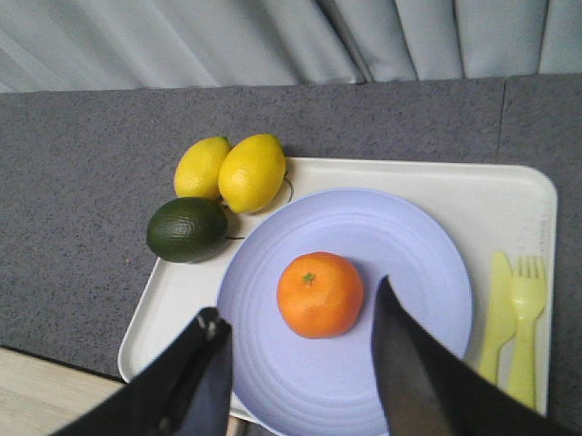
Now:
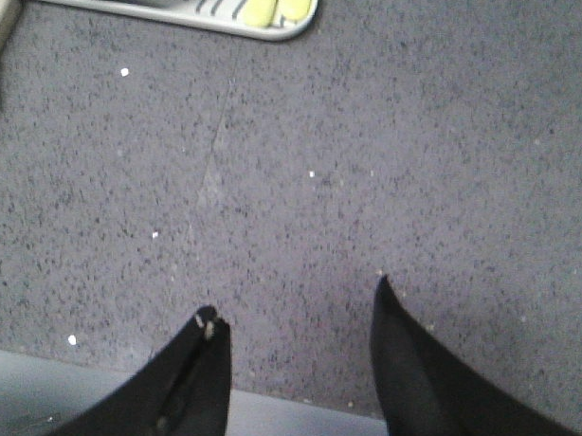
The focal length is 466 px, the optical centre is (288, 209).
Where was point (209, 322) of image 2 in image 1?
on the gripper
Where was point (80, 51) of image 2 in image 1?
out of view
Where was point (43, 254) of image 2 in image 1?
out of view
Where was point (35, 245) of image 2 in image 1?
out of view
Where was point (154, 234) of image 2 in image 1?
out of view
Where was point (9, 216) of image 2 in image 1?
out of view
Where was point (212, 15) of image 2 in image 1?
out of view
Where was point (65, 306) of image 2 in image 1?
out of view
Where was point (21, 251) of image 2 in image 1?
out of view
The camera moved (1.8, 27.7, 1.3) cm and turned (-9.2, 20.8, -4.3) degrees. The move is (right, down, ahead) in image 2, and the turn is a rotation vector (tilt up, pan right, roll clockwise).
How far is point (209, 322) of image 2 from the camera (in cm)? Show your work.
Match in image 1: it moves with the camera, so can't triangulate
Depth ≈ 10.1 cm
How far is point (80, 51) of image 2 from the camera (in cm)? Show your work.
Match in image 1: out of view, so can't triangulate
Depth ≈ 35.2 cm
